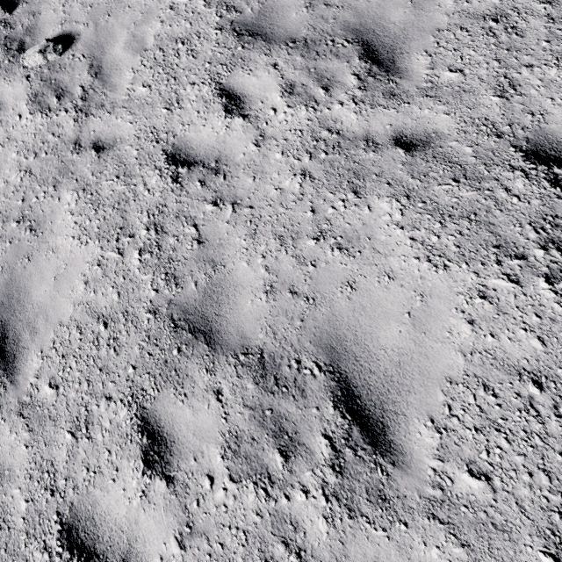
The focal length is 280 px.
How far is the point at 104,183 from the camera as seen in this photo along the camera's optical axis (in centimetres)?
381

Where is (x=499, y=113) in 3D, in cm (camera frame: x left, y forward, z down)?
(-239, 308, -183)

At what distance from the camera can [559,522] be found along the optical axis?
6.45ft

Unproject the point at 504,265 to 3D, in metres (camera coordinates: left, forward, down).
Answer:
(-2.03, 2.55, -0.14)

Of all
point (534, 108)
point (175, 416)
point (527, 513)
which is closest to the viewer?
point (527, 513)

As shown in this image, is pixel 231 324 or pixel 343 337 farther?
pixel 231 324

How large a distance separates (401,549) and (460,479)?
68 cm

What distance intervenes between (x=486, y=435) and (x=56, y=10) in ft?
27.8

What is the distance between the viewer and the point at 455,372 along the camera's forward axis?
7.80 feet

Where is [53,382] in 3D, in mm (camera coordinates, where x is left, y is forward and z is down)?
(2517, 3104, 1120)

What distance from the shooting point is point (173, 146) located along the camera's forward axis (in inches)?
150

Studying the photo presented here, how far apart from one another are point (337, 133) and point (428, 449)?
3.37m

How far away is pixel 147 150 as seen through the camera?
12.7 feet

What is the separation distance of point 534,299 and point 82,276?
4.71m

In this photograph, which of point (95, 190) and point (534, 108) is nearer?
point (534, 108)

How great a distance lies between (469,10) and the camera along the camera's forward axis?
3500 millimetres

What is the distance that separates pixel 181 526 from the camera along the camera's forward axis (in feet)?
8.00

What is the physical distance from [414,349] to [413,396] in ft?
1.30

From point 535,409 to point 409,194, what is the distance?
2153 mm

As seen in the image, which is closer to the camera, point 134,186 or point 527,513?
point 527,513

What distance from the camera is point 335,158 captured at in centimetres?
330

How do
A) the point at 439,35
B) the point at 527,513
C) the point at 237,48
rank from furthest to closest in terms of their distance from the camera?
the point at 237,48 → the point at 439,35 → the point at 527,513

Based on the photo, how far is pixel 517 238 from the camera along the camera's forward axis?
2611mm
